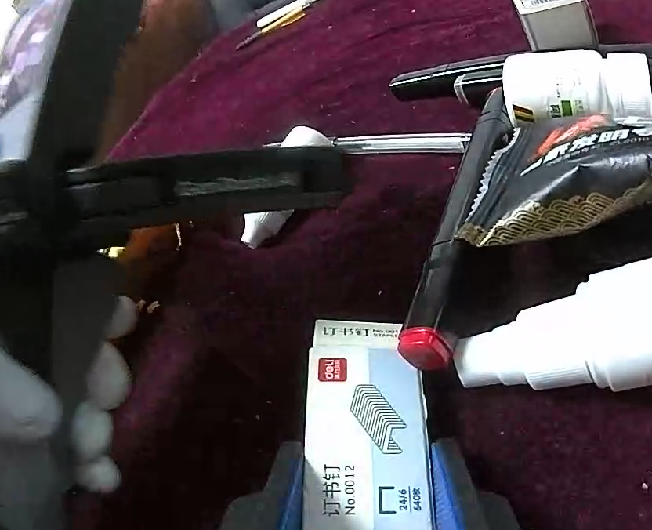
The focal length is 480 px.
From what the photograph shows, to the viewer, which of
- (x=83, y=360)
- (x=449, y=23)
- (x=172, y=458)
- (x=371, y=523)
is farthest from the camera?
(x=449, y=23)

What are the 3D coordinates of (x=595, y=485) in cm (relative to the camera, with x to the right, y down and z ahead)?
(6.2, 4.9, 9.0)

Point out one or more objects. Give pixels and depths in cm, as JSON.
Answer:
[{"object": "large white bottle", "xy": [648, 321], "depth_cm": 8.5}, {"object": "red-capped marker", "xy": [453, 243], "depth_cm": 12.8}, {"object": "snack packet", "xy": [639, 172], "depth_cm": 9.2}]

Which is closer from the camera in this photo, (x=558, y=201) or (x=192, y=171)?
(x=558, y=201)

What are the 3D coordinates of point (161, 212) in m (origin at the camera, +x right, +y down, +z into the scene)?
(-0.046, -0.015, 0.129)

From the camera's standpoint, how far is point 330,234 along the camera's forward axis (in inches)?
8.20

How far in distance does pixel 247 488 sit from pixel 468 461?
0.074 m

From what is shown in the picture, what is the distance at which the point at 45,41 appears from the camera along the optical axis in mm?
112

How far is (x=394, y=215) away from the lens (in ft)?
0.633

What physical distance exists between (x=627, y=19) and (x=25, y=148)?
286mm

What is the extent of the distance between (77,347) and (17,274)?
29mm

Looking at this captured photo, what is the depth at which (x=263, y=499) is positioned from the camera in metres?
0.087

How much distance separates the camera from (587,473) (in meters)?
0.093

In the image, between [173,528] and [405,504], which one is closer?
[405,504]

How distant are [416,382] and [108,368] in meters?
0.099

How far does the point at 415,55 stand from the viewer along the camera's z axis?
0.960 feet

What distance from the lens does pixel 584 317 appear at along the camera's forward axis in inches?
3.76

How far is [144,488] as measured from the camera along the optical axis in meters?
0.171
